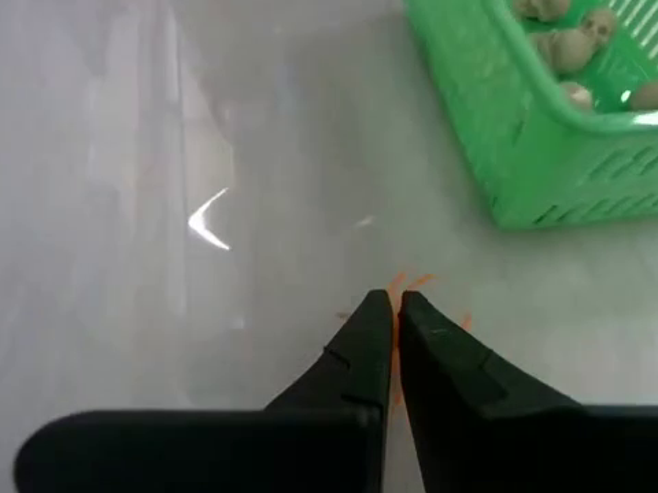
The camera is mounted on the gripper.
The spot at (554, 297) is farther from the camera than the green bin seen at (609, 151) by 3 centimetres.
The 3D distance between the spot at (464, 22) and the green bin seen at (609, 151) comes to 6 centimetres.
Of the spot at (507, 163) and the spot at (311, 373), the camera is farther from the spot at (507, 163).
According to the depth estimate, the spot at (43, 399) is 11 centimetres from the camera.
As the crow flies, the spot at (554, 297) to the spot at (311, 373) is 9 centimetres.
